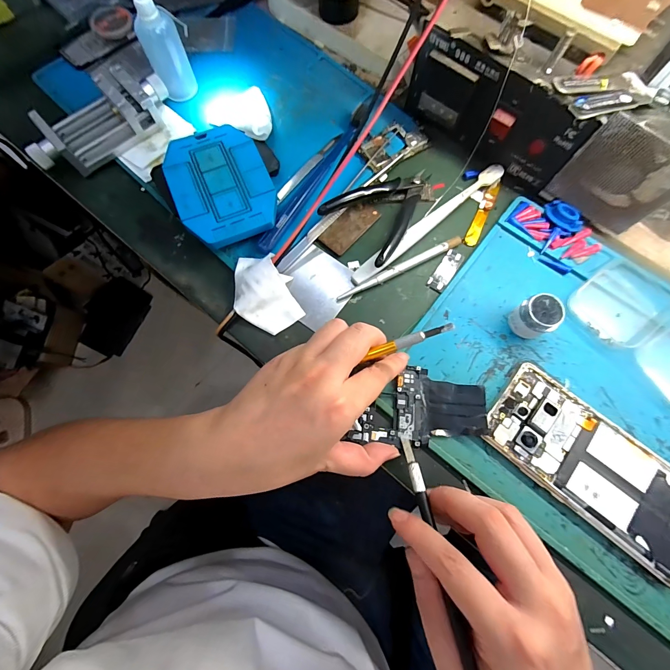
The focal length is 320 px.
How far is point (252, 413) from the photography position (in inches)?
8.06

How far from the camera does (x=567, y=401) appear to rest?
0.843 feet

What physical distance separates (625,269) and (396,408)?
0.803 ft

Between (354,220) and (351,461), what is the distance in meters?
0.214

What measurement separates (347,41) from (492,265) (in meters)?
0.296

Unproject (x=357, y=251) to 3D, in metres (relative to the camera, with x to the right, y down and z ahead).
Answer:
(0.021, -0.078, 0.300)

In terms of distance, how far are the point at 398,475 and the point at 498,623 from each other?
0.099m

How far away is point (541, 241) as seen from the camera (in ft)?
0.978

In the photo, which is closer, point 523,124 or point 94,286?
point 523,124

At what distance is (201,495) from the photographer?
201mm

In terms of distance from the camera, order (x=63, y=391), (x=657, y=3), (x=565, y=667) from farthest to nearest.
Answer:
(x=63, y=391) → (x=657, y=3) → (x=565, y=667)

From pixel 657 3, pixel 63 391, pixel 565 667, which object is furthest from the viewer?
pixel 63 391

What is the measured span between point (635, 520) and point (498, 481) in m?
0.095

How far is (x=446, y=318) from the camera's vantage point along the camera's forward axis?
28.2cm

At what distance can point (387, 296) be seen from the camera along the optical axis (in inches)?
11.45

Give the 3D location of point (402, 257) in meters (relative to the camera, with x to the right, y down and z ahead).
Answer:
(0.061, -0.071, 0.294)

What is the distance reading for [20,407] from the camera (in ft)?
3.118

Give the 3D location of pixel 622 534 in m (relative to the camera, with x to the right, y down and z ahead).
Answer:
(0.203, 0.141, 0.228)

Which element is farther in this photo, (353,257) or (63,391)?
(63,391)

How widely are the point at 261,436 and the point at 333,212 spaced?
209 millimetres

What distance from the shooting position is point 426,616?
196mm

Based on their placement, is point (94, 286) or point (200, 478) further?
point (94, 286)

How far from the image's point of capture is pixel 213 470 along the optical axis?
0.198 meters
